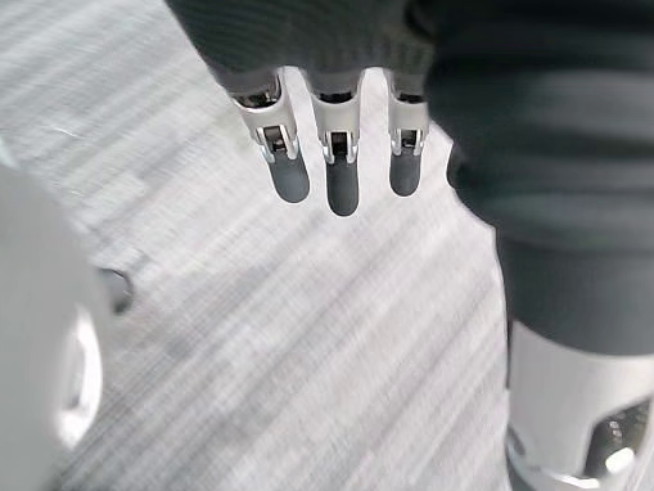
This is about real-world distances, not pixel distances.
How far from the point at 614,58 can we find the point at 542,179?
0.77 inches

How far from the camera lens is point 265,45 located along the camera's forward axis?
0.081 meters

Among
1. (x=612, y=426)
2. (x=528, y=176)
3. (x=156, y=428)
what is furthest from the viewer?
(x=156, y=428)

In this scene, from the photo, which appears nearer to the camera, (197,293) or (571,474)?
(571,474)

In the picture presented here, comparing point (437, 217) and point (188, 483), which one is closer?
point (188, 483)

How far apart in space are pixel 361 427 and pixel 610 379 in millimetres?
539

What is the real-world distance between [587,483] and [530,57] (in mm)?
121

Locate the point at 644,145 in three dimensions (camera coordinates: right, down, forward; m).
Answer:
(0.050, -0.016, 0.058)

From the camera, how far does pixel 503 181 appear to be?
2.51 inches

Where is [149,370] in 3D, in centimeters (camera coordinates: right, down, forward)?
(-21.4, 15.3, 48.9)

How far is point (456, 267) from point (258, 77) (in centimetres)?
60.9

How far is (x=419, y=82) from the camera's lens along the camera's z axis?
106mm

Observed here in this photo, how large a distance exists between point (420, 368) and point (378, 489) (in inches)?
7.40

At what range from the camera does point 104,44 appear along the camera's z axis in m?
0.528

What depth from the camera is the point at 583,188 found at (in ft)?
0.210

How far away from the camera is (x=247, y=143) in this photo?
0.567 meters

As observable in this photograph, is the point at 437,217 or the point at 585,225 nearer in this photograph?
the point at 585,225

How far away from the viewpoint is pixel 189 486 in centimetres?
48.6

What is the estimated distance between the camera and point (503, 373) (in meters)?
0.665

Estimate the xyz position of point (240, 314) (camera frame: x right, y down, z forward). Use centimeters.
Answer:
(-11.5, 9.3, 53.3)

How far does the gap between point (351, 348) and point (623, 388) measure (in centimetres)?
50.7

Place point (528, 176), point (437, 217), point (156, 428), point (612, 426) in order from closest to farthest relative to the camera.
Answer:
point (528, 176), point (612, 426), point (156, 428), point (437, 217)

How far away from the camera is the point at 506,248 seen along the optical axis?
0.274ft
